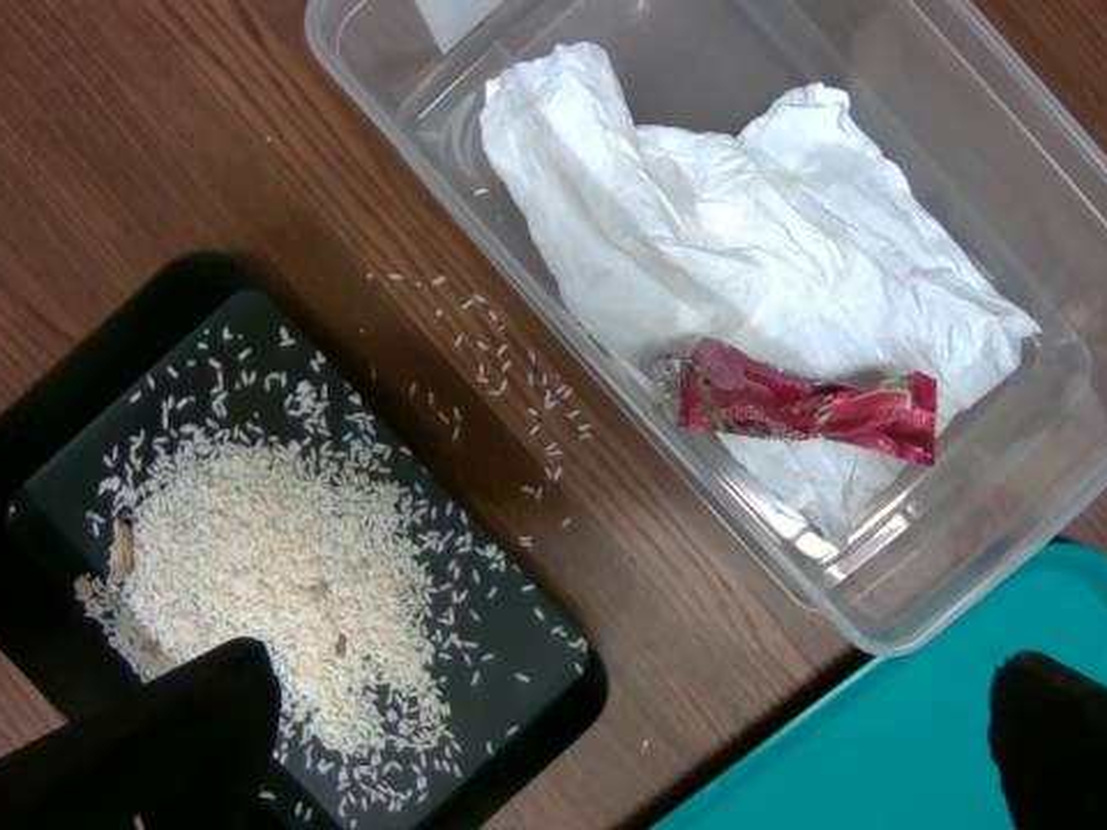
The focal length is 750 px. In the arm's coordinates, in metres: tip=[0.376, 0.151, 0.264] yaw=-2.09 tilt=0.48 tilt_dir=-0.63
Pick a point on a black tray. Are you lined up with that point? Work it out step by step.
Black tray: at (3, 542)
Where the gripper would land: (603, 496)
Error right in the image ~ -0.284 m
Error up in the image ~ -0.024 m
Image right, in the arm's axes = (cos(yaw), sin(yaw)) = (cos(-2.09), sin(-2.09)) = (-0.496, -0.868)
Image up, in the arm's axes = (-sin(yaw), cos(yaw)) = (0.868, -0.496)
Move = error right * image right + error up * image up = -0.284 * (-0.496, -0.868) + (-0.024) * (0.868, -0.496) = (0.120, 0.258) m
Target = tip + move = (0.376, 0.151) + (0.120, 0.258) = (0.496, 0.409) m
Length of the move = sqrt(0.120**2 + 0.258**2) = 0.285 m
Lined up (within 0.02 m)? 0.285 >= 0.02, so no
